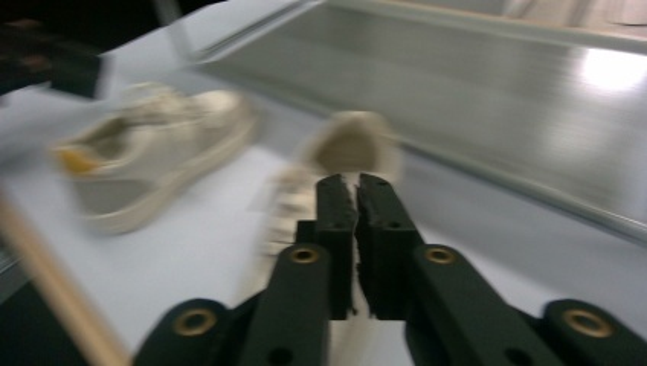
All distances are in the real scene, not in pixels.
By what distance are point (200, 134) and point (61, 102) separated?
0.258 metres

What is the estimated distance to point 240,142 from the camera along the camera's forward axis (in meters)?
0.278

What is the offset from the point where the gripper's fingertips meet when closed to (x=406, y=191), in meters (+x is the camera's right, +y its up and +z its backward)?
(0.053, 0.000, -0.134)

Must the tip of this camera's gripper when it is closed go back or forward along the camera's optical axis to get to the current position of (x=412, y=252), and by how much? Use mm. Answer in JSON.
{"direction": "back", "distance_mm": 42}

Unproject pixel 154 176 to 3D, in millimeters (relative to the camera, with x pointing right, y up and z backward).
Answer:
(-133, 5, -261)

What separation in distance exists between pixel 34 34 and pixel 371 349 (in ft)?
1.203

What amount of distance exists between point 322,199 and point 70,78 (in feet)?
1.004

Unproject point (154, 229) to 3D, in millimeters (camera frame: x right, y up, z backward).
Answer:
(-125, -35, -245)

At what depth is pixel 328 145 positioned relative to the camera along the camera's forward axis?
22.1 cm

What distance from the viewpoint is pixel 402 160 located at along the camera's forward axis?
0.268 meters

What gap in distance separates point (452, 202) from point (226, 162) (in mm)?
184

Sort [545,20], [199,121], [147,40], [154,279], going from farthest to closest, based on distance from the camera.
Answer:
[147,40] → [545,20] → [199,121] → [154,279]

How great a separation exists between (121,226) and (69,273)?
0.044 m

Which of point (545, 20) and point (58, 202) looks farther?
point (545, 20)

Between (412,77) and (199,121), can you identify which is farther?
(412,77)

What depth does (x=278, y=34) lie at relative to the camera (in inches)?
17.80

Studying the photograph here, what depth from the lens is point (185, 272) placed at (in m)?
0.218

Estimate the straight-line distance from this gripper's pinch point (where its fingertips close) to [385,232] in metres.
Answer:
0.040

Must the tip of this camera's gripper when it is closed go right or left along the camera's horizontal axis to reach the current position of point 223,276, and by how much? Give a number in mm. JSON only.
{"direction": "left", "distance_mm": 73}

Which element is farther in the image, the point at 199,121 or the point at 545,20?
the point at 545,20

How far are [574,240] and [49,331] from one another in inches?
13.87

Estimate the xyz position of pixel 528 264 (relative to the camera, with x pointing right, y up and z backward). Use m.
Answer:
(0.124, -0.050, -0.199)

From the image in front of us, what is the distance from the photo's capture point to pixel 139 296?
0.210 m

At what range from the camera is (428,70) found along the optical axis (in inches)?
13.87

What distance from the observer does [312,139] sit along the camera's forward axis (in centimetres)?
29.7

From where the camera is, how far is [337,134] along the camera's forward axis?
218mm

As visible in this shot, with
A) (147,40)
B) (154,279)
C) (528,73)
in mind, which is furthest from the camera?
(147,40)
